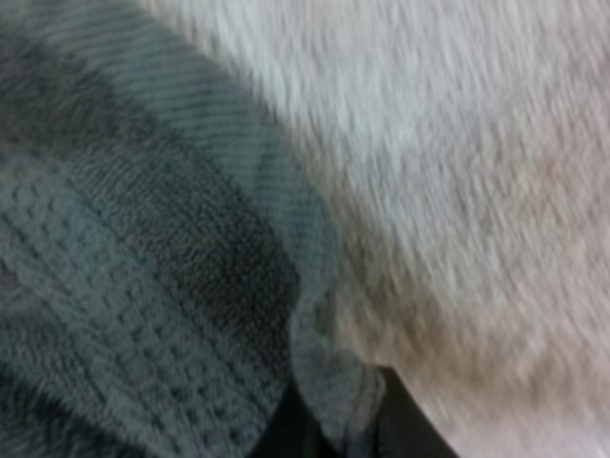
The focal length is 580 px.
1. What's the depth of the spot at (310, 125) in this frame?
5.0 in
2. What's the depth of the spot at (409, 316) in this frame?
5.4 in
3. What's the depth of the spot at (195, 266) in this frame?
5.4 in
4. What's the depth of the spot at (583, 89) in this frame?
4.4 in
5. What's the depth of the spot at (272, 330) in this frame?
5.4 in
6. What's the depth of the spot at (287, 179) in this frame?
5.2 in
